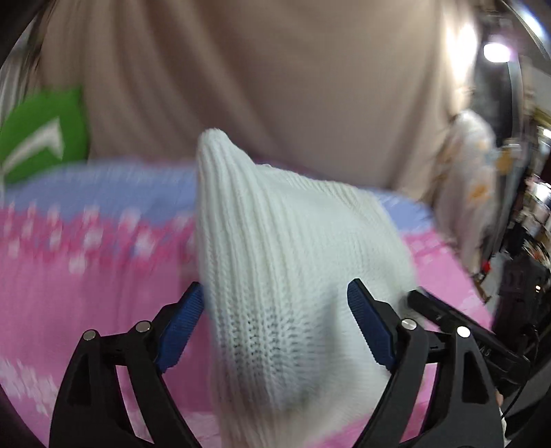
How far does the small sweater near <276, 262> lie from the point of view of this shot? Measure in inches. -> 4.7
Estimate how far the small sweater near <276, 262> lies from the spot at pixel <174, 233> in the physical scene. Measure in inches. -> 10.3
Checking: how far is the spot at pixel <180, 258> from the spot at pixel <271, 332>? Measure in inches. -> 9.1
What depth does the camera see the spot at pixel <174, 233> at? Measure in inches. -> 12.7
